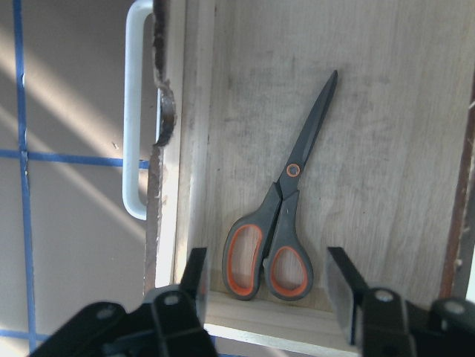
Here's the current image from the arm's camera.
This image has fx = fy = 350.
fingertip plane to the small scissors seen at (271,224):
11.8 centimeters
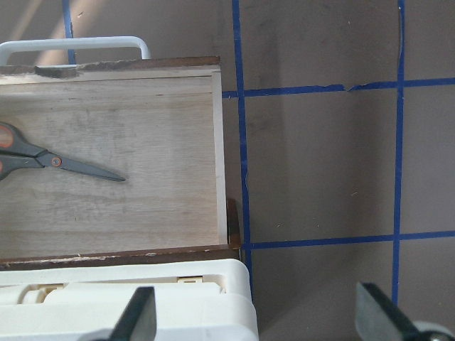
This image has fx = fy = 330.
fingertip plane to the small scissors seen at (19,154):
21.7 centimeters
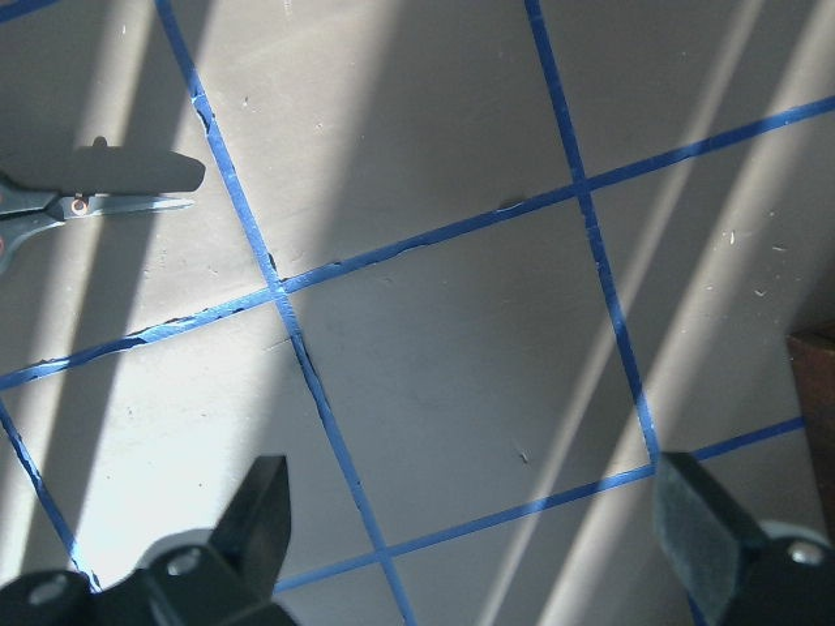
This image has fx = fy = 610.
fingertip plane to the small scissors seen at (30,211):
27.7 centimeters
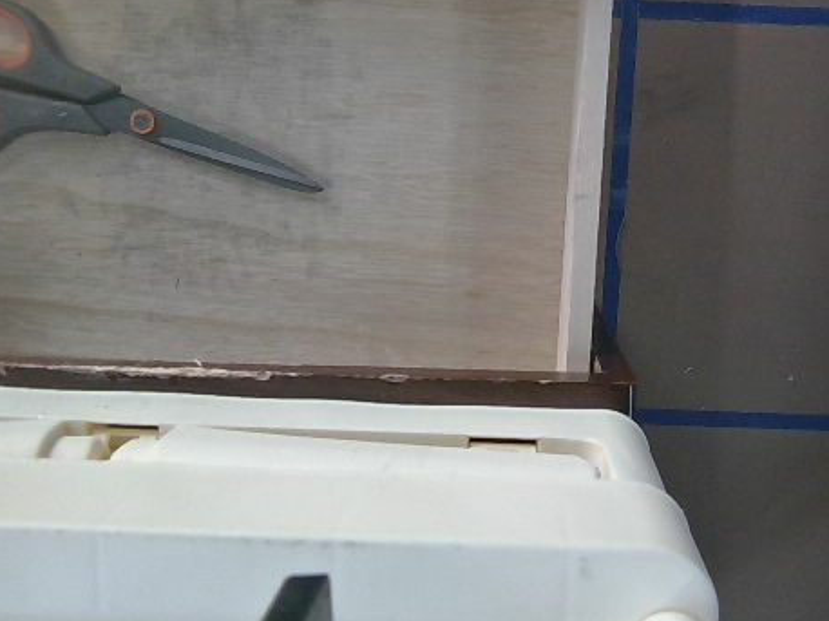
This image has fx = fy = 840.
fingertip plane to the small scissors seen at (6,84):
20.2 centimeters
